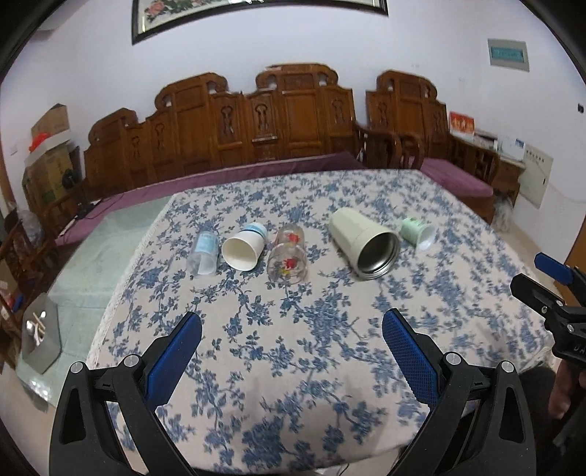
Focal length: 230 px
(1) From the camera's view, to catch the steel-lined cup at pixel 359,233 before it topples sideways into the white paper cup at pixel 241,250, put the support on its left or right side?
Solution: left
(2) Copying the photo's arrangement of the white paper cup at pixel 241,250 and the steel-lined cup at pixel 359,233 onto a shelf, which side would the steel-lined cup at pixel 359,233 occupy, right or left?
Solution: right
